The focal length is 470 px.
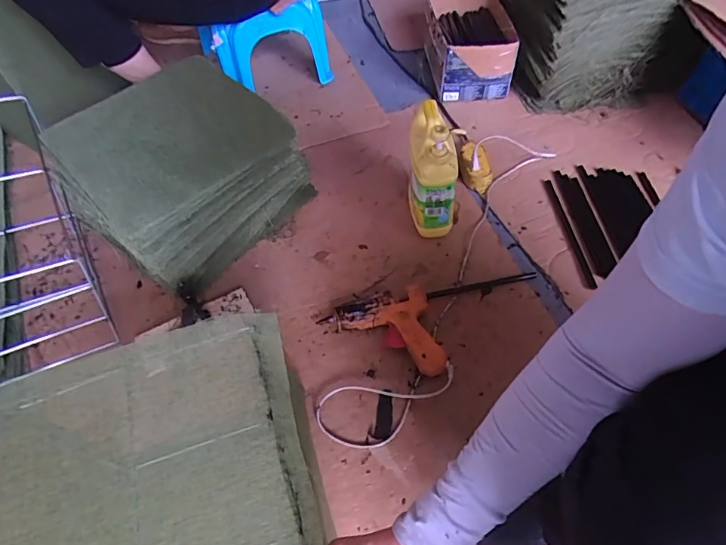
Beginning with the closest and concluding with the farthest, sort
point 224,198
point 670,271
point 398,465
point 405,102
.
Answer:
point 670,271 < point 398,465 < point 224,198 < point 405,102

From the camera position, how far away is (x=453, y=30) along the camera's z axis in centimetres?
124.9

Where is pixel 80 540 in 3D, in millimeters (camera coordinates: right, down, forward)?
(-236, 224, 390)

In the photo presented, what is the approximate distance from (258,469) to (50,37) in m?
0.899

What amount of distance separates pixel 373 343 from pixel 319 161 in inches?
18.19

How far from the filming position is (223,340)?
0.494 metres

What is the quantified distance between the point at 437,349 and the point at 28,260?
824 mm

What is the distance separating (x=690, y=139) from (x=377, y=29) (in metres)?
0.884

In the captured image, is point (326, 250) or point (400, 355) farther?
point (326, 250)

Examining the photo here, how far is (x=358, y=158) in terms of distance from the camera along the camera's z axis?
3.438ft

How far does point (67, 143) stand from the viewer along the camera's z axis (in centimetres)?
80.0

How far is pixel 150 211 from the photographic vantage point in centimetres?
72.1

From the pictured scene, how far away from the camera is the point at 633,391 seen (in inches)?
13.55

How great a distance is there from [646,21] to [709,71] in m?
0.176

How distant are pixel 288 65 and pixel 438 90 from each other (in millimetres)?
426

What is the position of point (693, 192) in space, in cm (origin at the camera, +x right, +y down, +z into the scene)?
(18.2, -4.4, 25.8)

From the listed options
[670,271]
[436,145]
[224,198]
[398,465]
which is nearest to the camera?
[670,271]

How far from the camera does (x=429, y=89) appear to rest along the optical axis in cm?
117.8

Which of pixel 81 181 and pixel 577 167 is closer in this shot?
pixel 81 181

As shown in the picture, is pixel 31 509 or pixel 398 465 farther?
pixel 398 465

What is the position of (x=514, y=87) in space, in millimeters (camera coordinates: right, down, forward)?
(360, -439, 1111)

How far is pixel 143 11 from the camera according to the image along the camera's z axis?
3.157 feet

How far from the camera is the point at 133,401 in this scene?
46.2 centimetres
